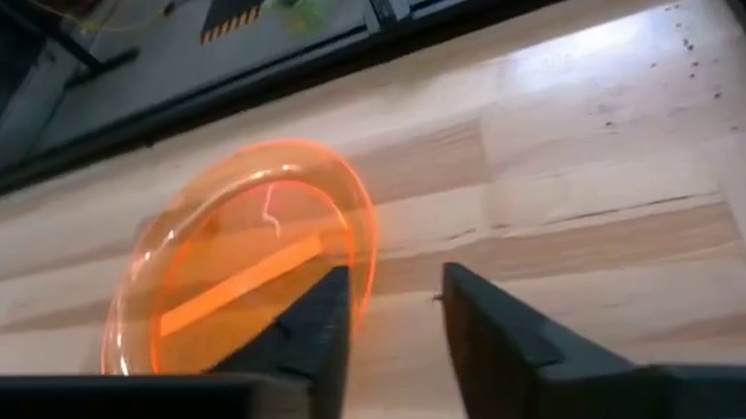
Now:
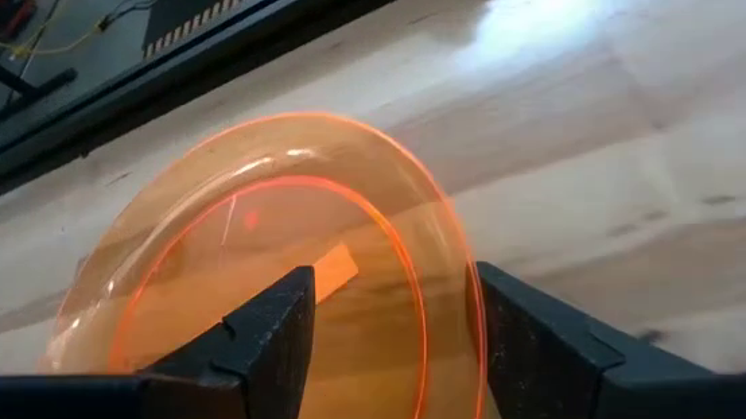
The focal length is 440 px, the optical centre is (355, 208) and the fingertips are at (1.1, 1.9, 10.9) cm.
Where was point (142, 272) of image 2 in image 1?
[191, 231]
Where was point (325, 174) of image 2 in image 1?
[310, 182]
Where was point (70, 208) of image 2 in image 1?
[137, 185]
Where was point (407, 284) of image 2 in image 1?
[347, 255]
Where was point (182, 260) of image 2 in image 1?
[218, 226]
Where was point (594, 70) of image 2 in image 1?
[467, 139]
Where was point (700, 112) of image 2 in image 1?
[510, 175]
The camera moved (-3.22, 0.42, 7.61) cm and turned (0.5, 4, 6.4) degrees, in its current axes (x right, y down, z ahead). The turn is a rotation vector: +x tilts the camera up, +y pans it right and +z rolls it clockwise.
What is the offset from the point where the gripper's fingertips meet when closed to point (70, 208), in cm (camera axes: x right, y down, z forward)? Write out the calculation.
Same point in image 1: (137, 185)
Lens distortion: small
With the camera's turn undone = (137, 185) rotated by (-0.5, -4, -6.4) degrees = (96, 215)
Shift in x = 96 − 70 = 26 px
Pixels from centre = 96 − 355 = -259 px
Depth = (focal length × move right − pixels from centre × move ahead) / shift = (440 × (-3.22) − (-259) × 7.61) / 26 = (-1416.8 − (-1970.99)) / 26 = 554.19 / 26 = 21.3 cm
Right of the camera ≈ -14.0 cm
Down from the camera ≈ 0.0 cm
Offset = (right, down, depth) − fingertips = (-14.0, 0.0, 21.3) − (1.1, 1.9, 10.9) = (-15.1, -1.9, 10.4) cm
Would the fingertips close on that exact spot? no
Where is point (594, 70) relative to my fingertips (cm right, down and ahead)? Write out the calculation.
Same point in image 1: (467, 139)
Lens distortion: small
With the camera's turn undone = (467, 139) rotated by (-0.5, -4, -6.4) degrees = (427, 134)
Shift in x = 427 − 594 = -167 px
Pixels from centre = 427 − 355 = 72 px
Depth = (focal length × move right − pixels from centre × move ahead) / shift = (440 × (-3.22) − 72 × 7.61) / (-167) = (-1416.8 − 547.92) / (-167) = -1964.72 / (-167) = 11.8 cm
Right of the camera = (x − centre x) × depth / focal length = (594 − 355) × 11.8 / 440 = 6.4 cm
Down from the camera = (y − centre y) × depth / focal length = (70 − 208) × 11.8 / 440 = -3.7 cm
Offset = (right, down, depth) − fingertips = (6.4, -3.7, 11.8) − (1.1, 1.9, 10.9) = (5.3, -5.6, 0.9) cm
Would the fingertips close on that exact spot? no
